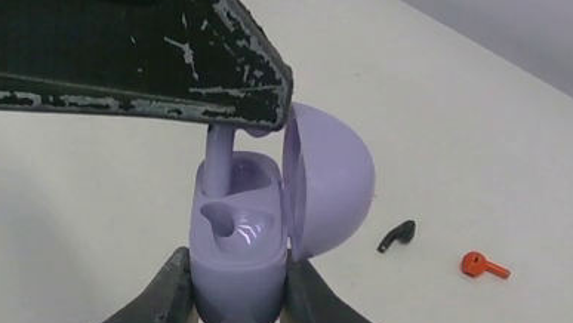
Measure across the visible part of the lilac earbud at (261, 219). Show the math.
Physical size: about 3.6 cm
Opposite edges: (191, 219), (363, 219)
Apparent size = 363 - 191 = 172 px
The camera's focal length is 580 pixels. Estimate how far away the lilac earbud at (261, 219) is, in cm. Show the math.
Distance from the camera = focal length * physical size / apparent size = 580 * 3.6 / 172 = 12.1 cm
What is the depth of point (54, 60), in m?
0.108
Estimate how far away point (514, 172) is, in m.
0.474
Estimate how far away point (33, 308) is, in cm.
33.0
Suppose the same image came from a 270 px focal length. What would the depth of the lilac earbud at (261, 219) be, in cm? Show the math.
Distance from the camera = focal length * physical size / apparent size = 270 * 3.6 / 172 = 5.7 cm
